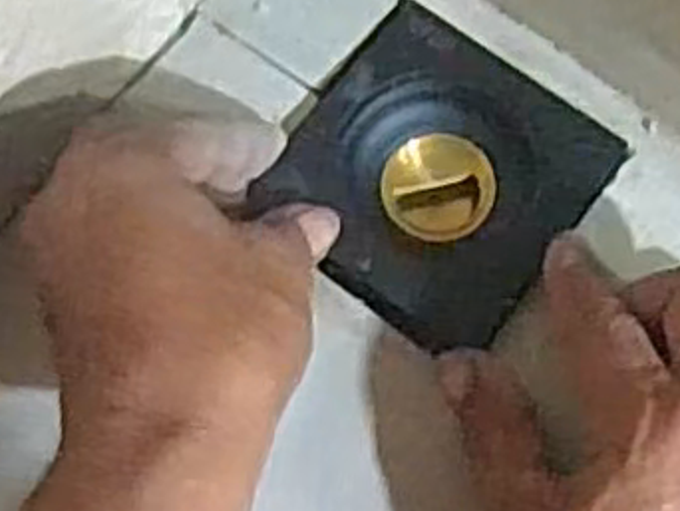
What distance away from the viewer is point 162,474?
0.321 m

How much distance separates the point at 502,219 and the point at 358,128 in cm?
6.2

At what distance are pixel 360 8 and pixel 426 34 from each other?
0.087 ft

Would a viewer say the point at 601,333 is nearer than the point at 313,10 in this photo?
Yes

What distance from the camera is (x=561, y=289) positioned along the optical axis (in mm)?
427

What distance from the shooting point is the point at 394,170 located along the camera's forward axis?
1.554 feet

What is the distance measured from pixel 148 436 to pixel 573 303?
156 mm

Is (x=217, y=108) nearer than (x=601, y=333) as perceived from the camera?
No

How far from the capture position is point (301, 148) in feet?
1.528

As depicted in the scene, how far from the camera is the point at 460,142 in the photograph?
477 millimetres

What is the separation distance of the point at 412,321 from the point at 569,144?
88mm

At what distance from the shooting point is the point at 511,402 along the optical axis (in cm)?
42.1

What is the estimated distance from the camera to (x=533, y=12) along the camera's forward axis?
468 mm

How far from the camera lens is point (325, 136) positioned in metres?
0.468

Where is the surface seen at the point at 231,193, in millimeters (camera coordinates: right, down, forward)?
(-37, -21, 447)

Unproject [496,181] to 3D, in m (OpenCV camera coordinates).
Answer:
(0.058, -0.027, 0.477)

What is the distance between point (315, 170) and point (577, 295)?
10.7cm

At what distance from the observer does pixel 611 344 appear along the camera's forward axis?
0.397 metres

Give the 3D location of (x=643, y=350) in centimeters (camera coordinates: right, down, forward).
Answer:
(9.2, 2.9, 39.0)

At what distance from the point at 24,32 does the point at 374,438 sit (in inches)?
6.78
